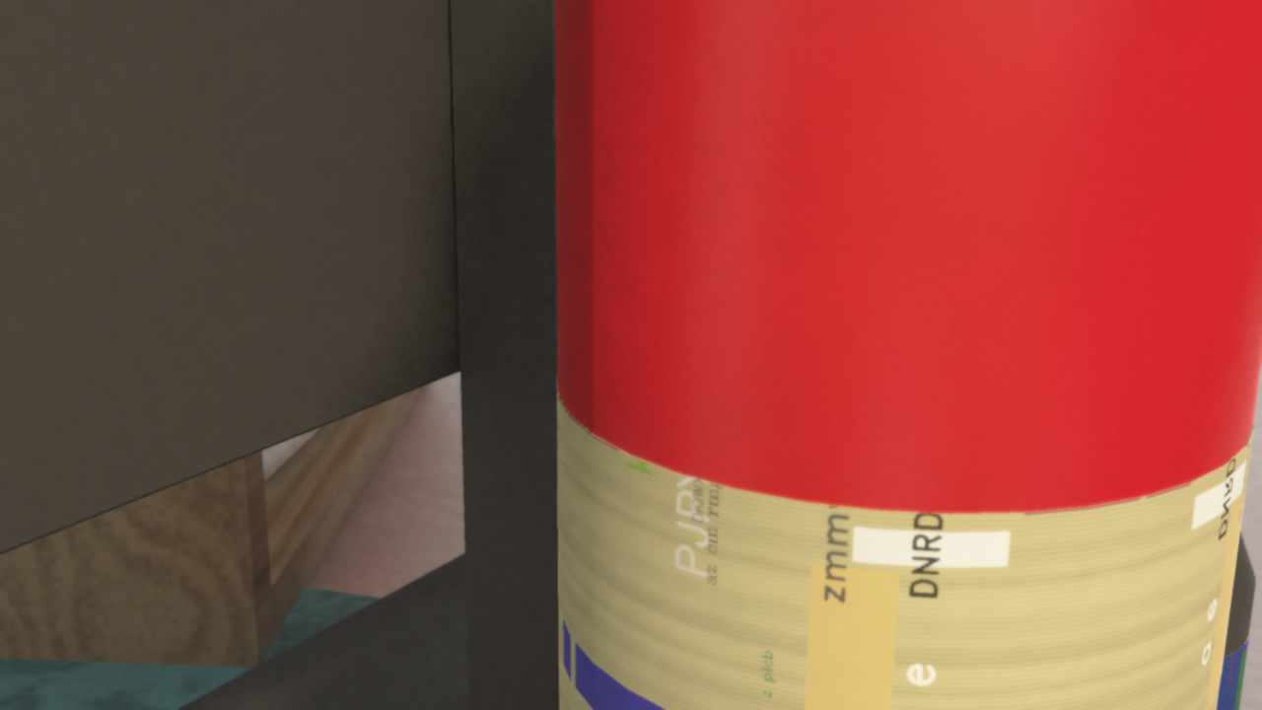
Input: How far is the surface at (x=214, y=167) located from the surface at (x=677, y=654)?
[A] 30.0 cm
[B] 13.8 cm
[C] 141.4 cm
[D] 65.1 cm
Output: [B] 13.8 cm
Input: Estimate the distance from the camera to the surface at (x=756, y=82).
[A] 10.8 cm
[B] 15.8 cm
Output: [B] 15.8 cm
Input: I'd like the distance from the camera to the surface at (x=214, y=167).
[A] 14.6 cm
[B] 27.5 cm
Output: [B] 27.5 cm
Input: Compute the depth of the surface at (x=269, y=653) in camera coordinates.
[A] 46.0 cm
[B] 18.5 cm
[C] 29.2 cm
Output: [A] 46.0 cm
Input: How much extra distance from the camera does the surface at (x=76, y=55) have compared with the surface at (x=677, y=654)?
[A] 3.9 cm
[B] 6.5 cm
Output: [B] 6.5 cm
